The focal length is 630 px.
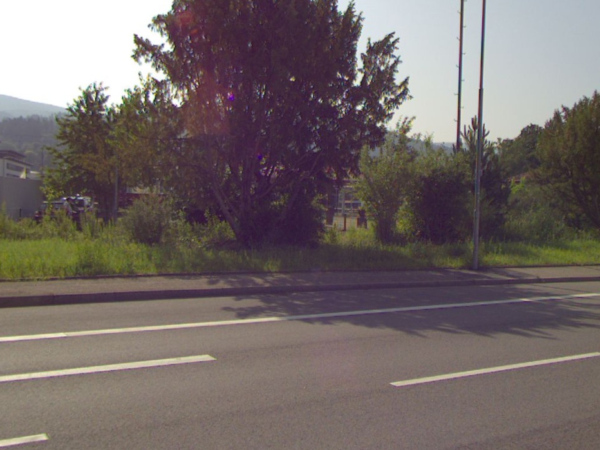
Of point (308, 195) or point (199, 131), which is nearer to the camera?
point (199, 131)

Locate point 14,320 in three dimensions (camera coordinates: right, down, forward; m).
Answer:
(-3.81, 1.22, 8.40)

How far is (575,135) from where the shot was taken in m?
22.2

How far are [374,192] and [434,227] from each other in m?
2.41

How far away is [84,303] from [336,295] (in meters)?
4.37

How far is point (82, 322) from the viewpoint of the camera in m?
8.38

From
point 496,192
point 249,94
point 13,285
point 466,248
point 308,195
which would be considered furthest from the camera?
point 496,192

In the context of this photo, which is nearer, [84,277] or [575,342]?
[575,342]

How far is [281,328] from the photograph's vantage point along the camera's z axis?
8250 millimetres

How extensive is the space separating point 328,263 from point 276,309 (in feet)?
16.4

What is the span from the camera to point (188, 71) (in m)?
15.6

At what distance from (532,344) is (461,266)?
8403 millimetres

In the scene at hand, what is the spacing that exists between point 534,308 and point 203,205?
10303 millimetres

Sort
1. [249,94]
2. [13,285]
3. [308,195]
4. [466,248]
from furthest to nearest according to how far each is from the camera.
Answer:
1. [308,195]
2. [466,248]
3. [249,94]
4. [13,285]

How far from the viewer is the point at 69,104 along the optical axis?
33.6m

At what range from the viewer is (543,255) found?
18.1 m

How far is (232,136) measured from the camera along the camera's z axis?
16.5 metres

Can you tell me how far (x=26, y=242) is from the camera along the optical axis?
46.4ft

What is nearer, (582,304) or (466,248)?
(582,304)

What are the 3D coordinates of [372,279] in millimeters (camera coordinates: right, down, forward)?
(1518, 1101, 13411)

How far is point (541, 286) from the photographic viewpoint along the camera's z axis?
13.8 meters

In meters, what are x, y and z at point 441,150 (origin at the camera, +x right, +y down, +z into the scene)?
(4.73, -2.42, 21.30)

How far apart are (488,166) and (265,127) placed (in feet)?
34.6
